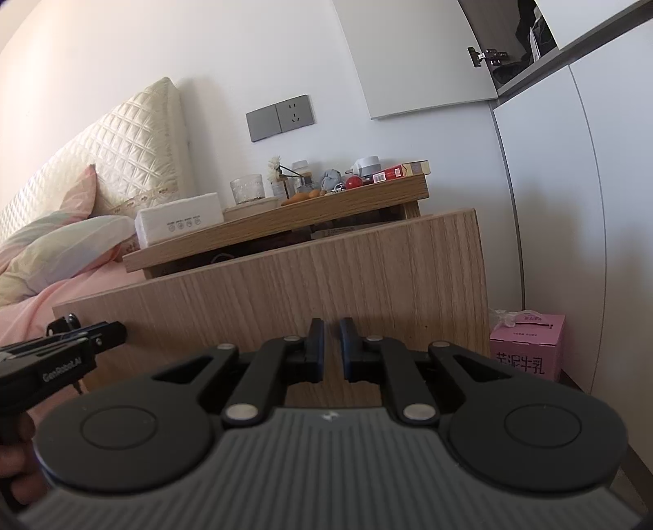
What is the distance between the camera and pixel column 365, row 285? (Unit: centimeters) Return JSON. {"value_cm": 14.4}
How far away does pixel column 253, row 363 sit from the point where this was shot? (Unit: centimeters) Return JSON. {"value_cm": 7.9}
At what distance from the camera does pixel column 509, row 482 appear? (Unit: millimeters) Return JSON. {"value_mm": 32}
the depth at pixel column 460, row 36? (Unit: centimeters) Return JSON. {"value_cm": 61.2}
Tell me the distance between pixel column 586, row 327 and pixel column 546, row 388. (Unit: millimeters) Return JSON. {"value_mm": 613}
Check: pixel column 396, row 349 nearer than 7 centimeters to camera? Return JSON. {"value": false}
